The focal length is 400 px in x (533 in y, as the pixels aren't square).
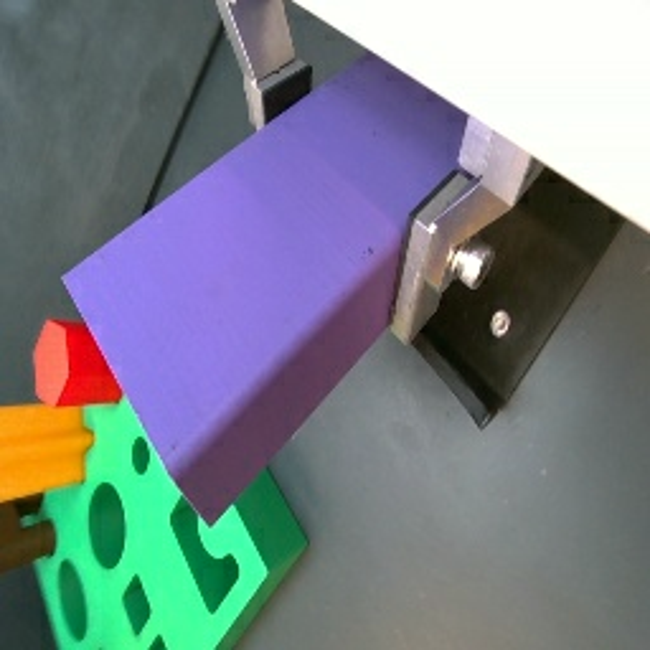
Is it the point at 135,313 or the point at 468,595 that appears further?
the point at 468,595

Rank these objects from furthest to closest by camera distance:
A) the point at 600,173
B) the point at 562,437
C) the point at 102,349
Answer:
the point at 562,437, the point at 102,349, the point at 600,173

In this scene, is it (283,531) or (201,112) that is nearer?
(283,531)

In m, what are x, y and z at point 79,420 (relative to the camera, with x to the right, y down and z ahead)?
(-0.211, 0.062, 0.350)

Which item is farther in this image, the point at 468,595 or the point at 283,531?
the point at 283,531

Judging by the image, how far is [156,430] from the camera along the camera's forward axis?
0.093 metres

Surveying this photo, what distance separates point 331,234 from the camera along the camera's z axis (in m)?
0.120

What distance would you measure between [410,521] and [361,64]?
0.659 feet

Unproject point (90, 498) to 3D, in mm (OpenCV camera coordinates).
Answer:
(-198, 112, 342)

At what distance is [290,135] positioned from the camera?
14.0 centimetres

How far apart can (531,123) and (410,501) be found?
219 millimetres

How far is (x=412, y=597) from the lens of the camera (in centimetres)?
25.0

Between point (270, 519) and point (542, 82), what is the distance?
26.0 cm

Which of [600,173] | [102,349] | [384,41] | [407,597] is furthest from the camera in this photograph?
[407,597]

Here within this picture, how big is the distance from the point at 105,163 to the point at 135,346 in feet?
1.081

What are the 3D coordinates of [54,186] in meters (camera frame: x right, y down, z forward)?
(-0.247, -0.099, 0.369)

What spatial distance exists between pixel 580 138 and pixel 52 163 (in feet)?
1.394

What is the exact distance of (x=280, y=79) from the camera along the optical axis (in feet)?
0.475

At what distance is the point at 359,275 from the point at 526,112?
5.6 centimetres

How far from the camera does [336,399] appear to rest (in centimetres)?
28.4

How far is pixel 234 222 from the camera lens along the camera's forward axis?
12.3 centimetres

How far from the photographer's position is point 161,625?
291mm

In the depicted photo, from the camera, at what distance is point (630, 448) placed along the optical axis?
199 mm
